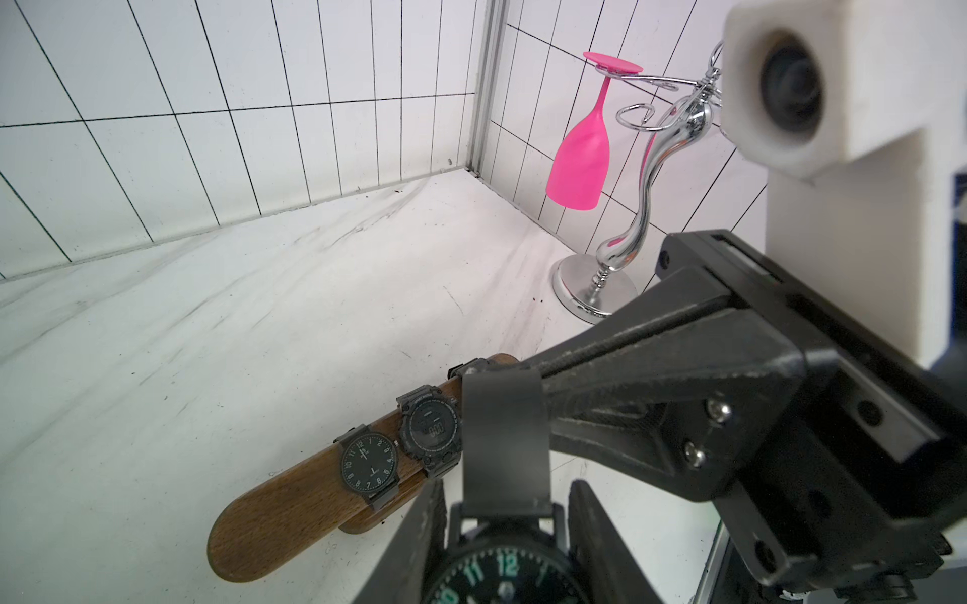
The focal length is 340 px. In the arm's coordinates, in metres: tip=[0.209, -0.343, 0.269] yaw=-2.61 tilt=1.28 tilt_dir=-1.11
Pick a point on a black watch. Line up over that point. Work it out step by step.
Black watch: at (502, 570)
Spot straight below the gripper: (496, 494)
Gap right in the picture ~ -0.004 m
Gap up in the picture ~ -0.021 m
Picture right, in the arm's axes = (cos(yaw), sin(yaw)) = (cos(-2.61), sin(-2.61)) = (-0.862, -0.507)
Picture up, in the arm's axes = (-sin(yaw), cos(yaw)) = (0.507, -0.862)
Move = gap right * picture right + gap up * picture up = -0.004 * (-0.862, -0.507) + (-0.021) * (0.507, -0.862) = (-0.007, 0.020) m
Goal = tip + move = (0.209, -0.343) + (-0.007, 0.020) = (0.202, -0.323) m
Length of the move = sqrt((-0.007)**2 + 0.020**2) = 0.021 m
Already lined up (within 0.02 m)? 0.021 >= 0.02, so no
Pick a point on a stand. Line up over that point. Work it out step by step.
Stand: at (283, 512)
Spot straight below the gripper: (496, 494)
Gap right in the picture ~ -0.101 m
Gap up in the picture ~ 0.036 m, ignoring height (the point only appears below the landing spot because of the viewpoint)
Picture right, in the arm's axes = (cos(yaw), sin(yaw)) = (cos(-2.61), sin(-2.61)) = (-0.862, -0.507)
Picture up, in the arm's axes = (-sin(yaw), cos(yaw)) = (0.507, -0.862)
Move = gap right * picture right + gap up * picture up = -0.101 * (-0.862, -0.507) + 0.036 * (0.507, -0.862) = (0.105, 0.020) m
Goal = tip + move = (0.209, -0.343) + (0.105, 0.020) = (0.314, -0.323) m
Length of the move = sqrt(0.105**2 + 0.020**2) = 0.107 m
Already lined up (within 0.02 m)? 0.107 >= 0.02, so no
